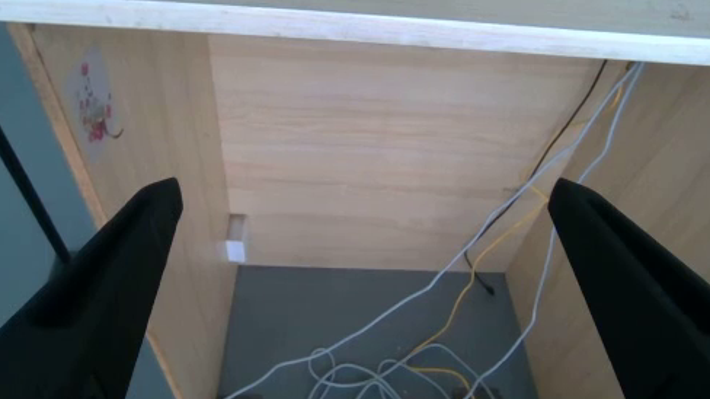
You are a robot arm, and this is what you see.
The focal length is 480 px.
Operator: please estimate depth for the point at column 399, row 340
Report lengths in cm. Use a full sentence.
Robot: The point at column 399, row 340 has a depth from the camera of 122.5 centimetres.
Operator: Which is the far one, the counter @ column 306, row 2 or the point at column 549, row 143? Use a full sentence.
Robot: In terms of distance to the camera, between the counter @ column 306, row 2 and the point at column 549, row 143 the larger belongs to the point at column 549, row 143.
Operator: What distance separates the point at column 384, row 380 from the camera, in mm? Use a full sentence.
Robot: From the lens, the point at column 384, row 380 is about 1156 millimetres away.
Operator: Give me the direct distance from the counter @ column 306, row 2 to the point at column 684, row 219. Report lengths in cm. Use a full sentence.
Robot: The estimated distance from the point at column 684, row 219 to the counter @ column 306, row 2 is 74.3 centimetres.
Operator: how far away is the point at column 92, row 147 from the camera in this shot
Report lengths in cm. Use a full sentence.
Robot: The depth of the point at column 92, row 147 is 42.1 centimetres.
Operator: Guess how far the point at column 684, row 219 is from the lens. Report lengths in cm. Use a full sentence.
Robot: Looking through the camera, the point at column 684, row 219 is about 78.6 centimetres away.
